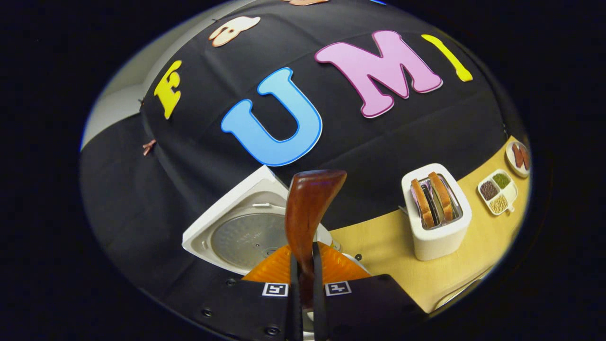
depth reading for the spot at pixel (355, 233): 48.8 cm
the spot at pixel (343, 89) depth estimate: 37.2 cm
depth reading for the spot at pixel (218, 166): 58.2 cm
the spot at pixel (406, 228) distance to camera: 35.8 cm
